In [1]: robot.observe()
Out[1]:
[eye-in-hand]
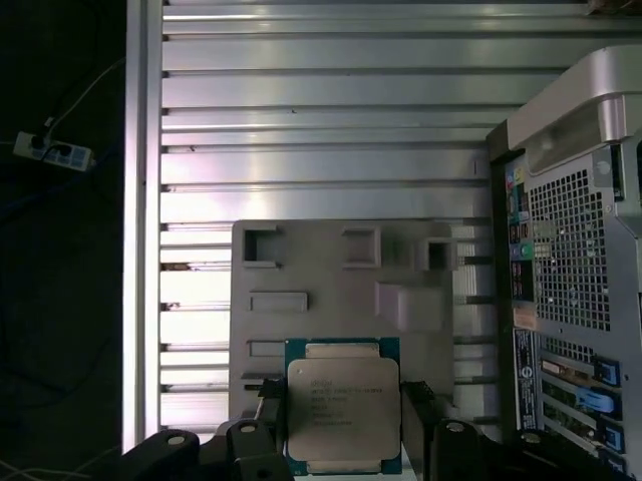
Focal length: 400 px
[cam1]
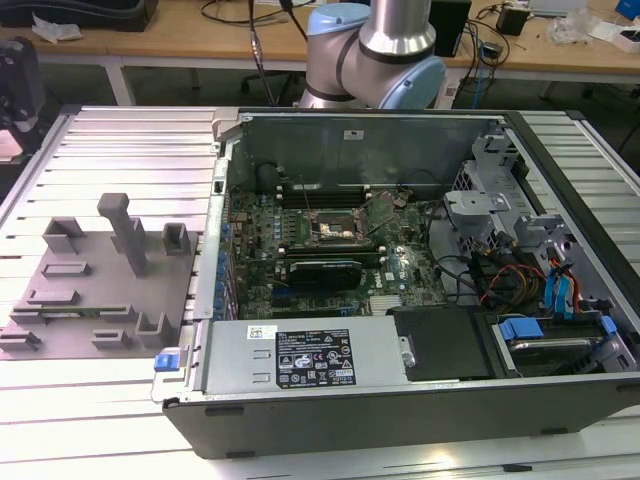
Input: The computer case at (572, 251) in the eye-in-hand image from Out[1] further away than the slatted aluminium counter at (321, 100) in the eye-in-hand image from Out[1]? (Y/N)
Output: N.
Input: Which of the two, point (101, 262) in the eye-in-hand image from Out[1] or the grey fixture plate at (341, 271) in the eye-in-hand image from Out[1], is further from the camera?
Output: Point (101, 262) in the eye-in-hand image from Out[1].
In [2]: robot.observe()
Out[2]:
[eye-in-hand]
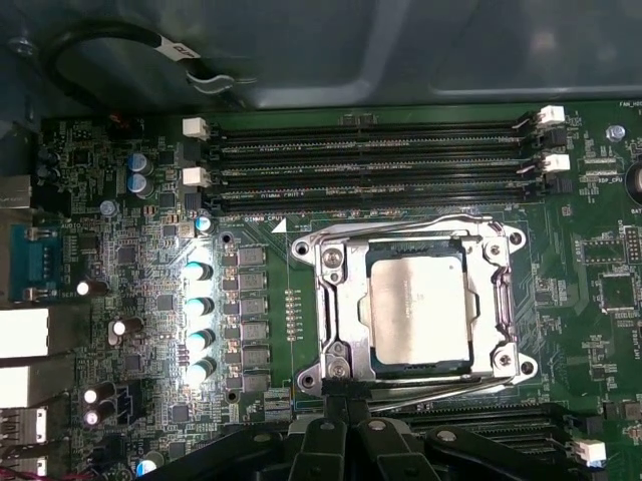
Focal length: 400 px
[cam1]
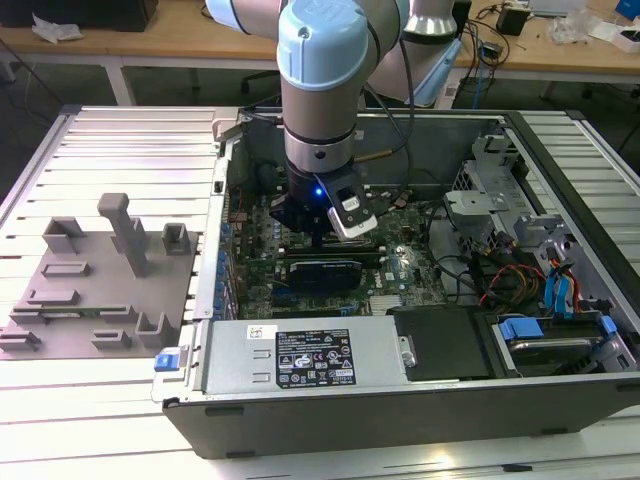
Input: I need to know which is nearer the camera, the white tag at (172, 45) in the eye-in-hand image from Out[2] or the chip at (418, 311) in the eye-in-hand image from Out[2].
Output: The white tag.
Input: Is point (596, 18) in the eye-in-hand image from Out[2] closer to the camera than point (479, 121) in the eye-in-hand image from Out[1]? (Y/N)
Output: Y.
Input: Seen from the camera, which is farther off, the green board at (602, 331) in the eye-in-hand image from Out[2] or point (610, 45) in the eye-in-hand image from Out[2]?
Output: The green board at (602, 331) in the eye-in-hand image from Out[2].
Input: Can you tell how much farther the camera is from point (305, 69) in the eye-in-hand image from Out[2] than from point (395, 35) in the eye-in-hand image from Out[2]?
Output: About 0.022 metres.
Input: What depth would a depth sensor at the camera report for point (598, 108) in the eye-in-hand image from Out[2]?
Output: About 0.184 metres.
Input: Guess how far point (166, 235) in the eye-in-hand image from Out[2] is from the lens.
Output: About 0.172 metres.
